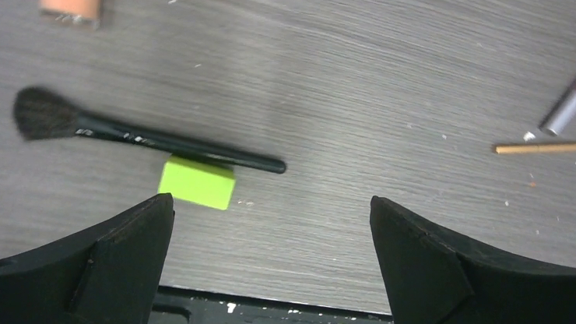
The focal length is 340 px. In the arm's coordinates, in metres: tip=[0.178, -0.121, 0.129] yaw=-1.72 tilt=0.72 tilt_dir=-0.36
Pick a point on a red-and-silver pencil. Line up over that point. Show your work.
Red-and-silver pencil: pixel (559, 118)
Going straight down, the gripper lands at: (246, 163)
Gap right in the image ≈ 0.268 m
Gap up in the image ≈ 0.034 m
Image right, in the arm's axes = (cos(yaw), sin(yaw)) = (cos(-1.72), sin(-1.72)) = (-0.149, -0.989)
Image up, in the arm's axes = (-sin(yaw), cos(yaw)) = (0.989, -0.149)
Move = gap right × image right + gap up × image up = 0.268 × (-0.149, -0.989) + 0.034 × (0.989, -0.149) = (-0.006, -0.270) m
New position = tip + move = (0.178, -0.121) + (-0.006, -0.270) = (0.172, -0.391) m
Distance to move = √((-0.006)² + (-0.270)²) = 0.270 m
Lined up before the move (within 0.02 m)? 0.270 ≥ 0.02, so no
